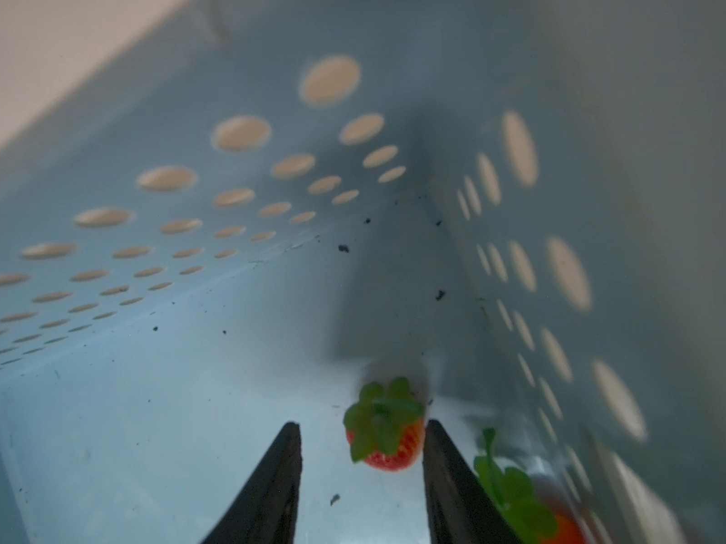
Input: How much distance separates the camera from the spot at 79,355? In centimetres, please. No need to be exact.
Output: 14 centimetres
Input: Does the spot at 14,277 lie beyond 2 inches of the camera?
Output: yes
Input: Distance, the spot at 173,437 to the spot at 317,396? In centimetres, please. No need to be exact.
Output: 7 centimetres
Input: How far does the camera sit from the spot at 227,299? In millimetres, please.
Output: 124 millimetres
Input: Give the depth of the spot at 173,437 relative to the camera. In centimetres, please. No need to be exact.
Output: 14 centimetres
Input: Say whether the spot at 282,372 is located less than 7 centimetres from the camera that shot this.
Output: no
